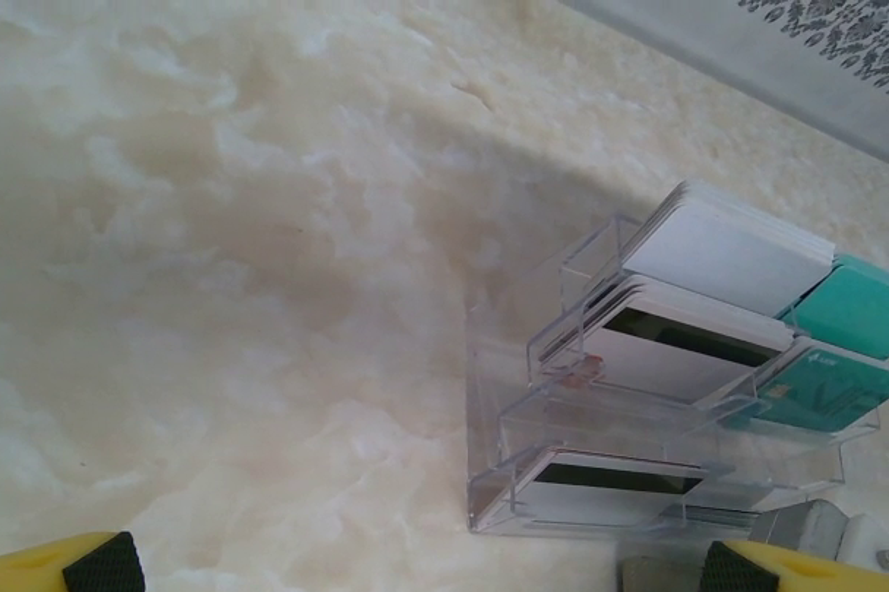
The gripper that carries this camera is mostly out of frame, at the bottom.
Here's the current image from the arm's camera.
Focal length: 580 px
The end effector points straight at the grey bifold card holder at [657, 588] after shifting 11.1 centimetres right and 14.3 centimetres down.
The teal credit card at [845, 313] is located 24.5 centimetres from the end effector's fingertips.
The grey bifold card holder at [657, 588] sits 26.7 centimetres from the camera.
